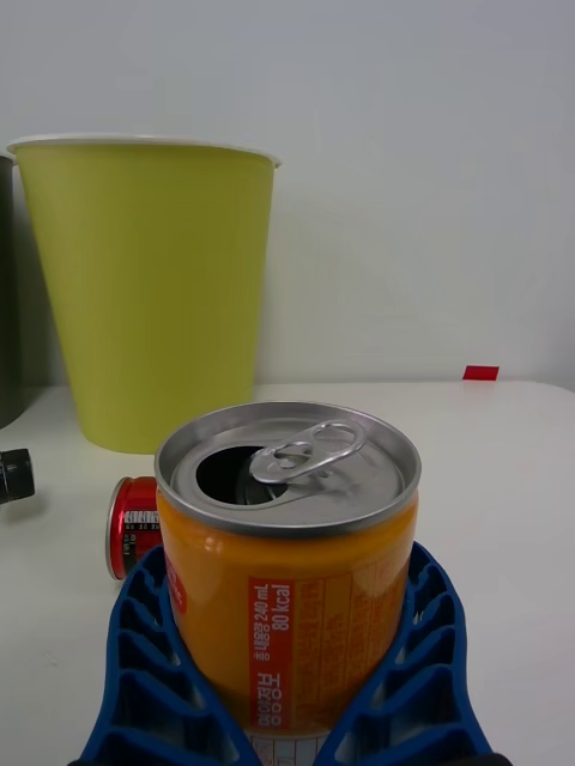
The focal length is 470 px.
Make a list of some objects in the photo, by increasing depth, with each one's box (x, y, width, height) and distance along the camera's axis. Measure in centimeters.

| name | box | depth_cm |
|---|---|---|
| red can | [105, 476, 57, 104] | 22.2 |
| yellow-green bucket | [8, 136, 270, 316] | 31.9 |
| red tape piece | [462, 365, 38, 17] | 59.1 |

